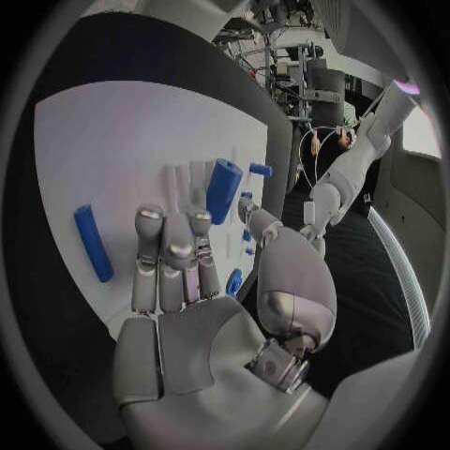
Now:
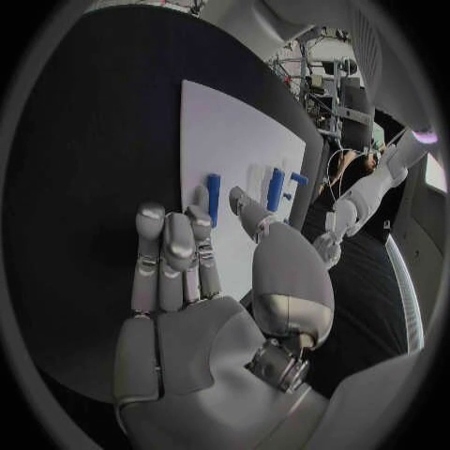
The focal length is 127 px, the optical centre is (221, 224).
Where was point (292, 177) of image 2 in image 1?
[252, 170]
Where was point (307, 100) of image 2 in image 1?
[273, 89]
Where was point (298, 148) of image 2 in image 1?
[257, 133]
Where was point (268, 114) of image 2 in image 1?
[192, 89]
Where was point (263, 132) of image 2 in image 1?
[185, 115]
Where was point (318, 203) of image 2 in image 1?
[295, 191]
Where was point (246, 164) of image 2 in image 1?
[156, 170]
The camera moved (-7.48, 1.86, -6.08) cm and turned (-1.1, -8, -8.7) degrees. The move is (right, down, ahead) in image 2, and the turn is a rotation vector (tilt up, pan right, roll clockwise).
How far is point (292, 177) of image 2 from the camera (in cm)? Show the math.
In image 1: (252, 170)
Lens distortion: too large to triangulate
Estimated depth ≈ 28.1 cm
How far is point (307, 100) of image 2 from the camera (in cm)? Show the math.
In image 1: (273, 89)
Lens distortion: too large to triangulate
Estimated depth ≈ 87.3 cm
